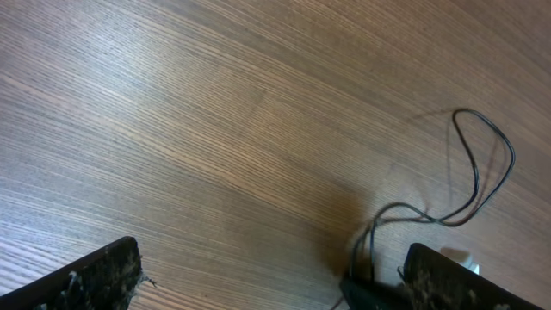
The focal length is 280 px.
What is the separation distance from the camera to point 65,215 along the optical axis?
251mm

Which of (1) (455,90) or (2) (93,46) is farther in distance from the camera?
(1) (455,90)

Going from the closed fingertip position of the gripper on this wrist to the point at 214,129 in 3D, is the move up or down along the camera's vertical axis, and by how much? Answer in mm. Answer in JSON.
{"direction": "up", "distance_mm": 59}

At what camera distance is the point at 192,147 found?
26.7 cm

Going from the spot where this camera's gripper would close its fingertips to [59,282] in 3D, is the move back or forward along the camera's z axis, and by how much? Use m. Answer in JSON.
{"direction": "back", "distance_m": 0.033}

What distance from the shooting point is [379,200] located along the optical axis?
0.319m

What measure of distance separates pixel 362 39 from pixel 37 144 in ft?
1.046

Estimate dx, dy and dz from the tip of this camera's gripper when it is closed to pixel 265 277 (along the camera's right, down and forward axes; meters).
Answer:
(-0.011, 0.099, 0.207)

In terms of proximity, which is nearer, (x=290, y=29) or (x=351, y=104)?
(x=290, y=29)

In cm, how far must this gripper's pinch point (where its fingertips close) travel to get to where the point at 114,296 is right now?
5.0

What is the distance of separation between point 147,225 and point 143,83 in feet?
0.435

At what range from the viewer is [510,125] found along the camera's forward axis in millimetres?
343

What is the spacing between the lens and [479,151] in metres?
0.339

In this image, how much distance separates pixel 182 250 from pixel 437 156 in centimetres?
30.3

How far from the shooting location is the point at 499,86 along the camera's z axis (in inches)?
13.05

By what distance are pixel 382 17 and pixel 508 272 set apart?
37.9cm

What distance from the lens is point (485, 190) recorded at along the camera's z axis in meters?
0.350

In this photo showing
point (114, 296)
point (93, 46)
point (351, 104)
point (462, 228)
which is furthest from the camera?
point (462, 228)

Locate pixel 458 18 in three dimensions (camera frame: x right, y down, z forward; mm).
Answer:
(202, -152, 307)

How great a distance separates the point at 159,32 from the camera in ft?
0.808

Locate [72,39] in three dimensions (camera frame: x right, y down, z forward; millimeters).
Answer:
(-172, -98, 233)

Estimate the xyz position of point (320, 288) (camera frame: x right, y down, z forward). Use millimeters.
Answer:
(50, 152, 320)

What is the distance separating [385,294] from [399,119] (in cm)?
18.6

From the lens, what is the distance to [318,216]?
0.305m

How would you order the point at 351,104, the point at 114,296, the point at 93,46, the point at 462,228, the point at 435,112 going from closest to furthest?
the point at 114,296
the point at 93,46
the point at 351,104
the point at 435,112
the point at 462,228

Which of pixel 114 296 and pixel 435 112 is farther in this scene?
pixel 435 112
